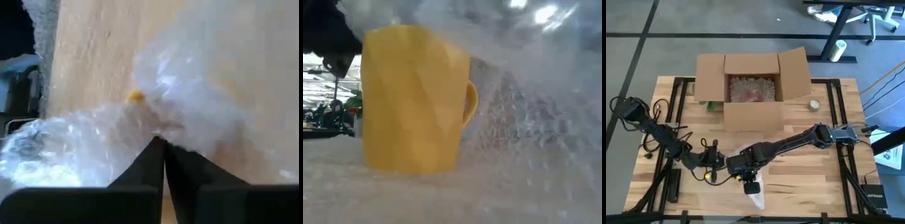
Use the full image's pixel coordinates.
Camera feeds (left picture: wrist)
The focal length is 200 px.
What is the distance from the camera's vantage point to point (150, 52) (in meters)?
0.20

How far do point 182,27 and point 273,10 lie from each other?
0.08 m

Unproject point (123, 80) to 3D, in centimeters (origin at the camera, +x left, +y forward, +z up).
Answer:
(2.8, 21.4, 3.3)

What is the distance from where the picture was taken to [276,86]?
0.18 metres

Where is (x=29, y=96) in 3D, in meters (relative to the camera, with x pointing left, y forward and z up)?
(0.136, 0.226, 0.018)

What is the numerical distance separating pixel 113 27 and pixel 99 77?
5.4cm

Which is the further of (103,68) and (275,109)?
(103,68)

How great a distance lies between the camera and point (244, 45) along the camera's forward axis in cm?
18.7

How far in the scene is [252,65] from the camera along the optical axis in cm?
18.6

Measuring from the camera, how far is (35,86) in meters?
0.23

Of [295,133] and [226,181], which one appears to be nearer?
[226,181]

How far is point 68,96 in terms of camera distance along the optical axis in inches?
9.06

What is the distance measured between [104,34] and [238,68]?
5.55 inches

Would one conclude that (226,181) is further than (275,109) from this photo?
No

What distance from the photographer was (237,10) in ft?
0.61

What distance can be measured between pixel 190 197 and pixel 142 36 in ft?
0.59

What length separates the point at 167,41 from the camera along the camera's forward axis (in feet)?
0.66

